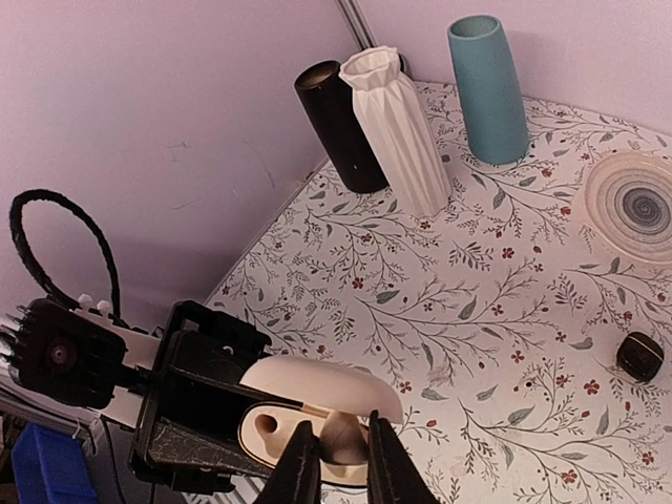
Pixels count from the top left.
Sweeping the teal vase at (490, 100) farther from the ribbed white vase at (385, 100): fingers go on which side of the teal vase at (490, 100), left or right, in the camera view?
left
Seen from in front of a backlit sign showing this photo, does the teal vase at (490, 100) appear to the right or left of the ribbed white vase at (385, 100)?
right
